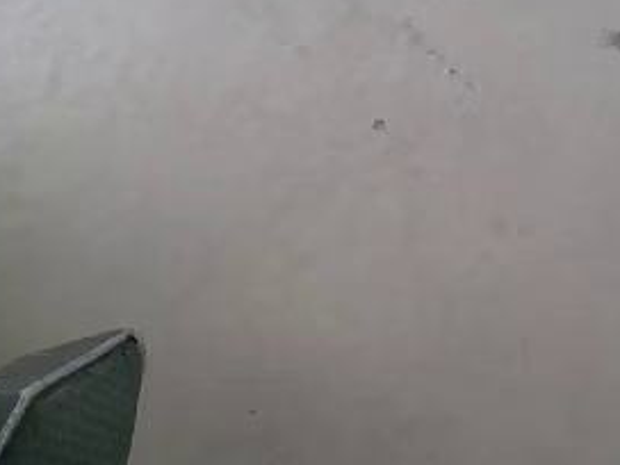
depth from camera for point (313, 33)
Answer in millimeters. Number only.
172
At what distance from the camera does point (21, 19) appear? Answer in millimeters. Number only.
170
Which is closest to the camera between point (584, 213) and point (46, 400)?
point (46, 400)
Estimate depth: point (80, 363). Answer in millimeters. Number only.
84
